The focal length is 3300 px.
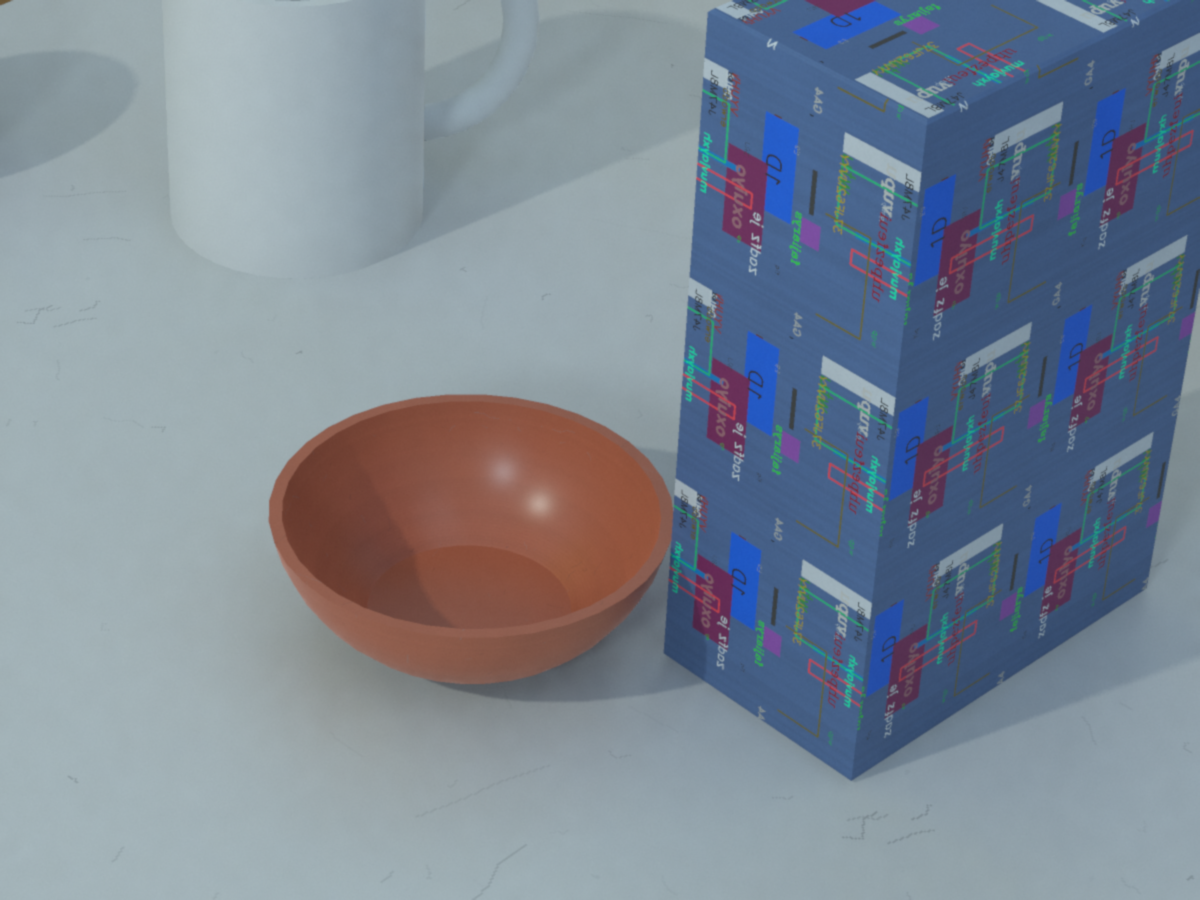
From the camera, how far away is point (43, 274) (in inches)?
34.47

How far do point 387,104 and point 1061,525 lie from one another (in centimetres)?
22.7

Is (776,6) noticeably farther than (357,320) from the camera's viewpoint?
No

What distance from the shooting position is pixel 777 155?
0.661 metres

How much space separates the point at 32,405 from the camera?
827mm

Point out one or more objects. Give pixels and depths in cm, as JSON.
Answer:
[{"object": "bowl", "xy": [470, 534], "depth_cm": 78.2}]

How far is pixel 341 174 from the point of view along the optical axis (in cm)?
86.4

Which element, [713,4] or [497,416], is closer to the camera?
[497,416]

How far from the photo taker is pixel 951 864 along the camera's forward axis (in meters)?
0.705

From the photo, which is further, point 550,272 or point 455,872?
point 550,272

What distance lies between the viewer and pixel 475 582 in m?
0.770

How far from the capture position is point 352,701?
2.427 ft

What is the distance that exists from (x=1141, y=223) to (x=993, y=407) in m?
0.052

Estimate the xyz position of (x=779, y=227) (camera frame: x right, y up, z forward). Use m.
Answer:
(0.036, 0.045, 0.669)

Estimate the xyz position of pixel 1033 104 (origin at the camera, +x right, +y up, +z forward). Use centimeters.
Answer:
(8.5, 6.8, 65.0)

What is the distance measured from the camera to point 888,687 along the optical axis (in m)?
0.716

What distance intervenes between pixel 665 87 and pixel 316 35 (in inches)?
6.36

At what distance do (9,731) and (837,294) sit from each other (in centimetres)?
21.0
